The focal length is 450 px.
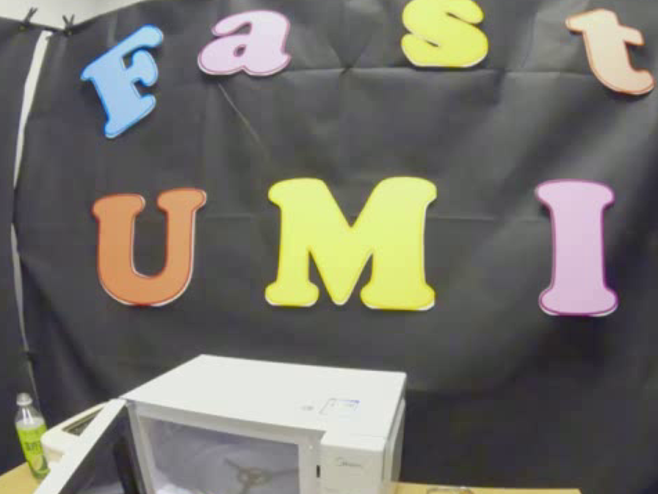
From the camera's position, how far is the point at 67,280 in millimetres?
1096

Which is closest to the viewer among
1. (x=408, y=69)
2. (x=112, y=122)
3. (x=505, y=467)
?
(x=505, y=467)

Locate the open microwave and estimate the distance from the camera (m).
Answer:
(275, 454), 0.637 m

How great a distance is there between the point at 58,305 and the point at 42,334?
0.150m

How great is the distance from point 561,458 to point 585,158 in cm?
78.6

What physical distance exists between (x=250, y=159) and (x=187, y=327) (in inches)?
19.11

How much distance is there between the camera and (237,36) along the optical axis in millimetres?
1055

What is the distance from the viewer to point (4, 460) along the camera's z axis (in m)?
0.857

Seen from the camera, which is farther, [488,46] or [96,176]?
[96,176]

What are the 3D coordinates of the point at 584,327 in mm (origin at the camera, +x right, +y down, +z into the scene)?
(557, 170, 837)

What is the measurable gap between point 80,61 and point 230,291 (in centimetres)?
100.0

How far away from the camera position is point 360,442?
0.491 meters

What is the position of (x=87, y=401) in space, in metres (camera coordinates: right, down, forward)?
(-0.716, 0.482, 1.086)

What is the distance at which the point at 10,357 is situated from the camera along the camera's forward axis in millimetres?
1013

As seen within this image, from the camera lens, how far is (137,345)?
1.065m

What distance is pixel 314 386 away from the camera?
0.709 meters

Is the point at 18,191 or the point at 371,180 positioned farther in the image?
the point at 18,191

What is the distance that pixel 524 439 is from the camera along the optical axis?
2.758 ft
